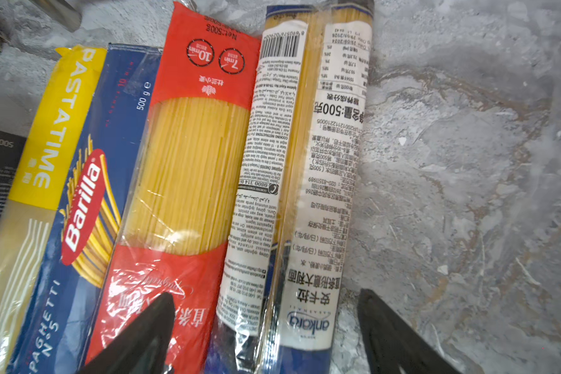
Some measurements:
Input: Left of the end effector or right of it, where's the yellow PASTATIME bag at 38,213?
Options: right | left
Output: left
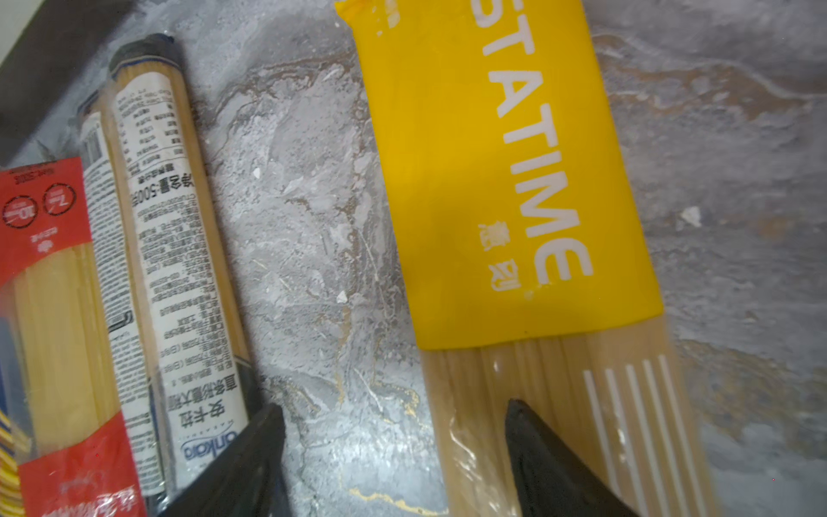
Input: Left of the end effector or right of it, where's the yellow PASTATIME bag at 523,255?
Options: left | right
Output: right
